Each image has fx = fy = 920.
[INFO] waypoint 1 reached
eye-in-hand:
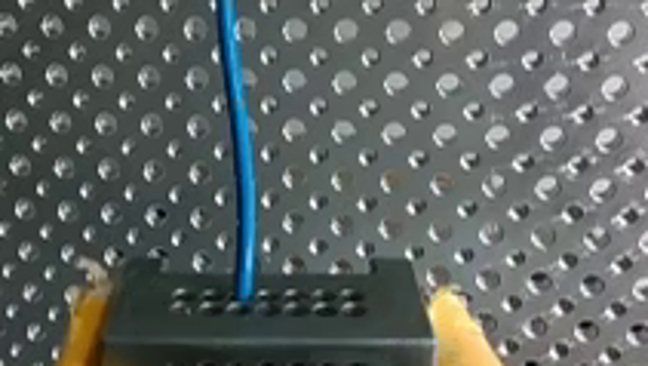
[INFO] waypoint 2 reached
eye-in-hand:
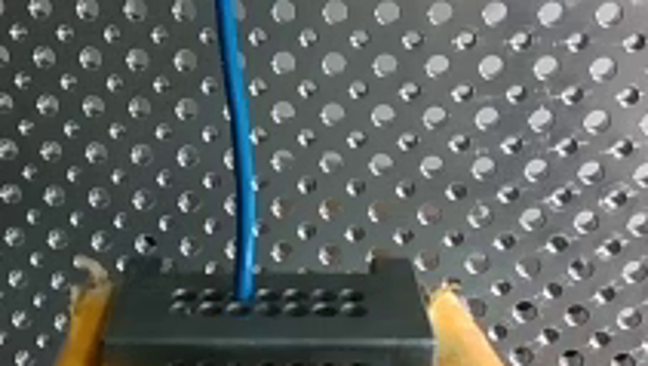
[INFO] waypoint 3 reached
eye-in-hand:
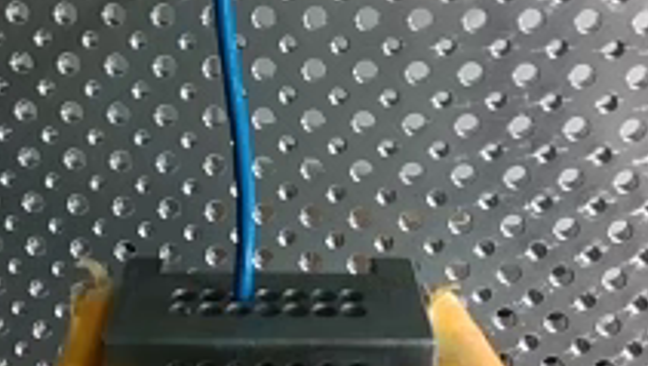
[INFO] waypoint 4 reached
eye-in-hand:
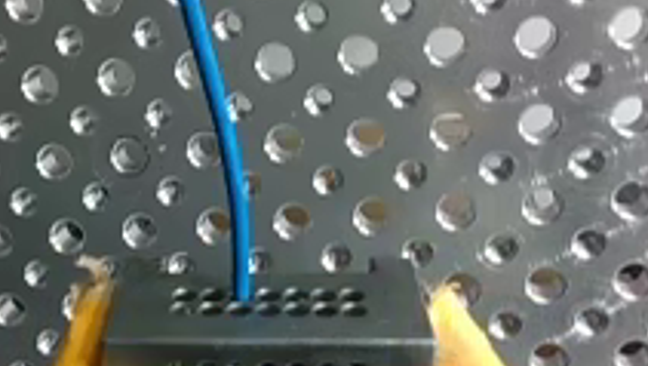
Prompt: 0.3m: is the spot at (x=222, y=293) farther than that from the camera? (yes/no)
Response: No.

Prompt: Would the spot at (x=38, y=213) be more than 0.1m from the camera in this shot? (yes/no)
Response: Yes.

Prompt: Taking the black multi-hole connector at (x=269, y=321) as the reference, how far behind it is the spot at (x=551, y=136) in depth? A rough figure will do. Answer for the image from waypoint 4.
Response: 0.11m.

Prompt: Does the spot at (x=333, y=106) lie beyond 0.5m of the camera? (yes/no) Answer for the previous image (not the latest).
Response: No.

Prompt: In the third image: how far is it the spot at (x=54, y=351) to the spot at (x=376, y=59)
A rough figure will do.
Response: 0.19m.

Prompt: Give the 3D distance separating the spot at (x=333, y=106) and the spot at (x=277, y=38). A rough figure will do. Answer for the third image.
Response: 0.03m.

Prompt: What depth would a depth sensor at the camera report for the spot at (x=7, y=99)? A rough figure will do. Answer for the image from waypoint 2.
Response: 0.38m.

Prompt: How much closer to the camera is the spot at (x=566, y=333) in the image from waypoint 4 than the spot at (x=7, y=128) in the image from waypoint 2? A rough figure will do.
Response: 0.15m.

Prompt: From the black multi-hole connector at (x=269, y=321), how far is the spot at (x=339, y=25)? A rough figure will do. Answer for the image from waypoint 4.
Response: 0.12m.

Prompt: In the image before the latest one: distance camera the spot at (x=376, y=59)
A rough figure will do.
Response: 0.36m.

